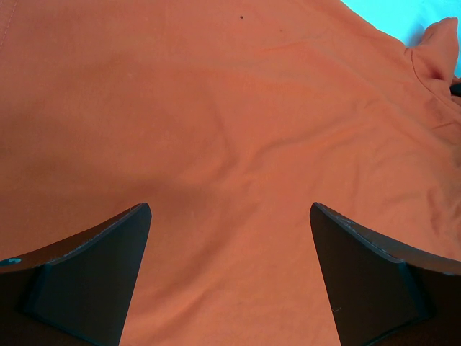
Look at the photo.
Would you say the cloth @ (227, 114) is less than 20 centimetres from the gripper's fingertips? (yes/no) Yes.
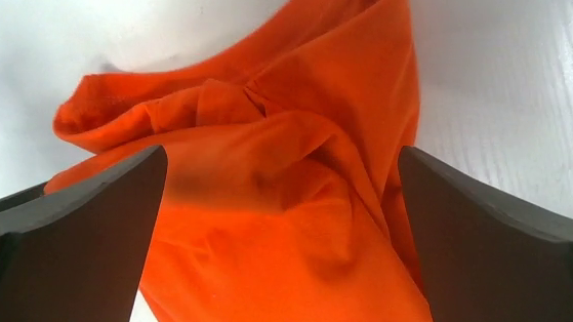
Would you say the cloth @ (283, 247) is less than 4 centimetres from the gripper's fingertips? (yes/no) No.
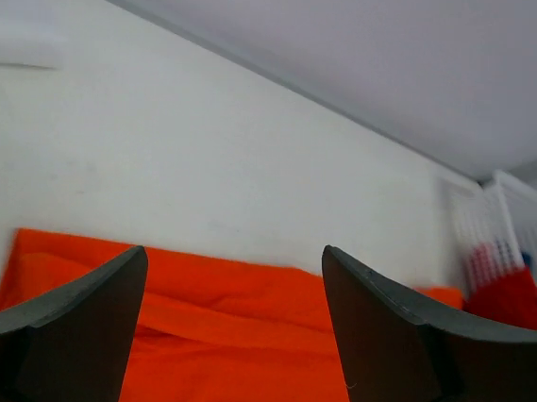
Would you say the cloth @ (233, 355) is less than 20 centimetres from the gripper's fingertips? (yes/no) No.
